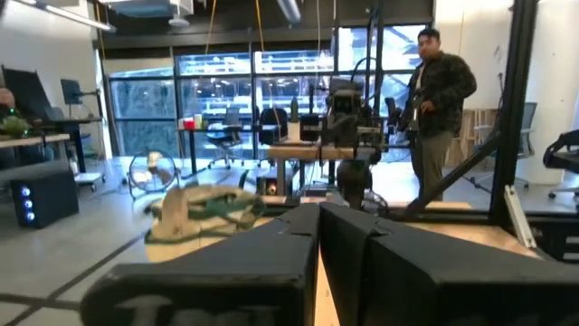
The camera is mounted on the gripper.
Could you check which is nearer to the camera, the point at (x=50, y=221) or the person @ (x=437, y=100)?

The person @ (x=437, y=100) is in front.

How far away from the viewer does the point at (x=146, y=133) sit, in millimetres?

It's roughly 4964 millimetres from the lens.

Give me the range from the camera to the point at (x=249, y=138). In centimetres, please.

The point at (x=249, y=138) sits about 433.5 centimetres away.

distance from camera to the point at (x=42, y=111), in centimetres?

Maybe 352.4 centimetres.

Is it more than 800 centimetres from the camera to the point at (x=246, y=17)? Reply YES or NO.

NO

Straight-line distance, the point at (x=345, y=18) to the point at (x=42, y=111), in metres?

Best guess: 4.249 metres.

